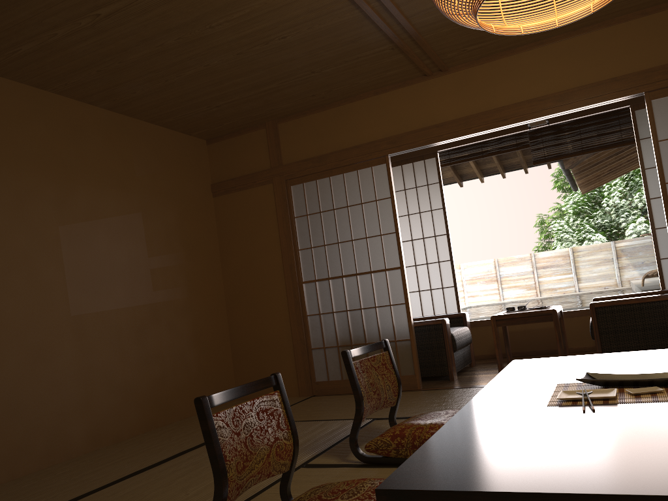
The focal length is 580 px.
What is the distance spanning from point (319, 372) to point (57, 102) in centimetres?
532

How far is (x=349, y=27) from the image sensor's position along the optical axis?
3.67 m

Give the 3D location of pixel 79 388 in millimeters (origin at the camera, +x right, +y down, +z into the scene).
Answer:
(-1719, 853, 3902)

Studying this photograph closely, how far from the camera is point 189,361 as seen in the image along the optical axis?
4.92m

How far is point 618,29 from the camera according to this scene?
4047 millimetres

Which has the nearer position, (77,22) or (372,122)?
(77,22)

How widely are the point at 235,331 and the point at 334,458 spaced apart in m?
2.69

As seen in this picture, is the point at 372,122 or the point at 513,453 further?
the point at 372,122

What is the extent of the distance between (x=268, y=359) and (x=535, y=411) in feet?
12.1

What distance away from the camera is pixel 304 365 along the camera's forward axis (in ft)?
16.7

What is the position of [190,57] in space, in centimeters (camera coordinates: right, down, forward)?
(-94, -134, 379)

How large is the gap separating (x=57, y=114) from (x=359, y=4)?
2262 millimetres

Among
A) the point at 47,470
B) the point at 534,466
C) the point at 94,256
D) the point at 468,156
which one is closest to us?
the point at 534,466

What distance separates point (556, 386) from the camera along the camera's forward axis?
220 cm

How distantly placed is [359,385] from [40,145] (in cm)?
275

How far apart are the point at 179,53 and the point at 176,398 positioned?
8.73ft

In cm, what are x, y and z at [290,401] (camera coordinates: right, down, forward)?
(-37, 119, 494)

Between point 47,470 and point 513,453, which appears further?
point 47,470

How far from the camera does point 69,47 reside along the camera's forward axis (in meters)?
3.46

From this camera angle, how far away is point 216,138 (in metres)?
5.54

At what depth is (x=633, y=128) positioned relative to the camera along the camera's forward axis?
5.49 meters

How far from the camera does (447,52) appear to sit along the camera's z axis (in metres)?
4.26

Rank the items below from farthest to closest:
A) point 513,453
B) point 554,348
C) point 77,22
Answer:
point 554,348
point 77,22
point 513,453
